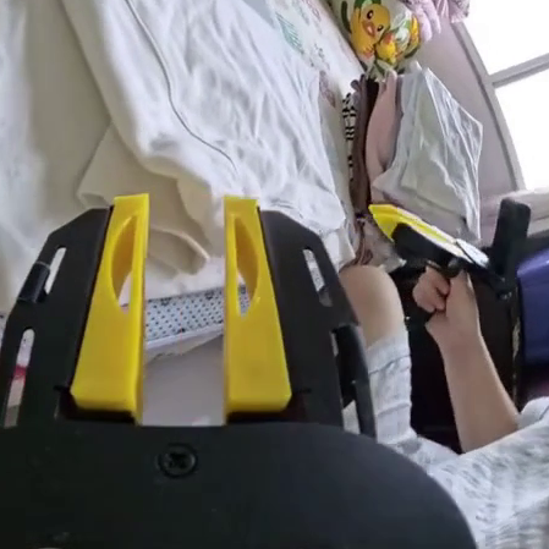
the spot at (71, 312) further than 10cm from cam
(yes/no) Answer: no
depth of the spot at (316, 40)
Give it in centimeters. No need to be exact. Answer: 81cm
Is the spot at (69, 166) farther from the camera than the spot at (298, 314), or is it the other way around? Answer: the spot at (69, 166)
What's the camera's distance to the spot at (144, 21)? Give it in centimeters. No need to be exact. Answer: 22cm
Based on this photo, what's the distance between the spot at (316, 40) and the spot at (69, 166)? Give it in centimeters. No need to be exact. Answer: 89cm
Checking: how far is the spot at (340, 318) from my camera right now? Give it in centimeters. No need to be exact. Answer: 9cm
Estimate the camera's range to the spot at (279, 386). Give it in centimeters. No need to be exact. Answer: 7cm
